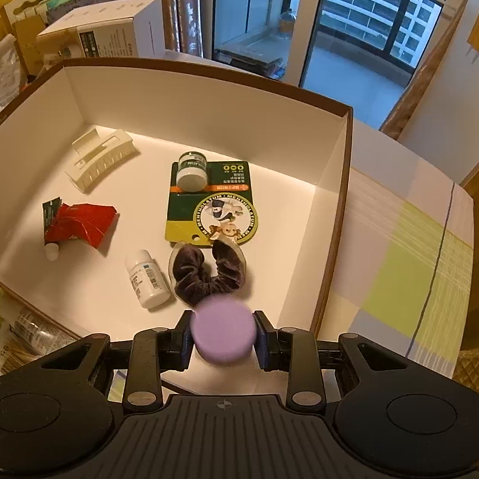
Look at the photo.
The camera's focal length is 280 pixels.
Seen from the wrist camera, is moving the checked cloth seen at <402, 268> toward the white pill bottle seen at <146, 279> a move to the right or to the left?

left

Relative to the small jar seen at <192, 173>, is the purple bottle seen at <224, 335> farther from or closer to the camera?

closer

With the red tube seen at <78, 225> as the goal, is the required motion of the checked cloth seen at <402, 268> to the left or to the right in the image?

left

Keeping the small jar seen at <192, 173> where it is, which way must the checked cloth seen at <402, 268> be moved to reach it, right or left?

left

